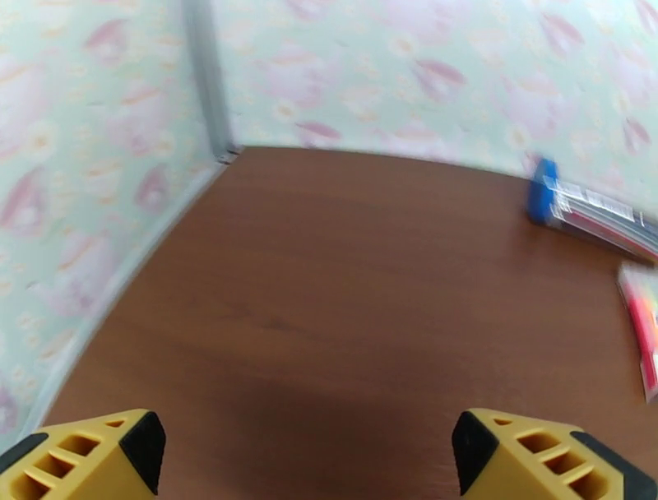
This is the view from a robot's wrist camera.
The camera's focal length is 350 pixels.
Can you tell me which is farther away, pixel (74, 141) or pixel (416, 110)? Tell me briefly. Out of pixel (74, 141) and pixel (416, 110), the one further from the camera is pixel (416, 110).
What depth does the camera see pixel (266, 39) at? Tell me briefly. The depth of pixel (266, 39) is 354 mm.
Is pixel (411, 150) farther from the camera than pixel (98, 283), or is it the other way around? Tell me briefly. Of the two, pixel (411, 150) and pixel (98, 283), the farther is pixel (411, 150).
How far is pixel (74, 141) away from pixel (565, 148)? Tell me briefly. Pixel (565, 148) lies at a distance from pixel (74, 141) of about 545 mm.
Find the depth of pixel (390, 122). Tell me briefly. Seen from the camera, pixel (390, 122) lies at a depth of 387 mm.
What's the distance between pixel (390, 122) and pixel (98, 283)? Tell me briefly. From pixel (390, 122) to pixel (98, 283) it is 375 mm.
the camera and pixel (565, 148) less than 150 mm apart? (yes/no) no
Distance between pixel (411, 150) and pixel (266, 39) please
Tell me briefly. Pixel (411, 150) and pixel (266, 39) sit about 227 mm from each other.
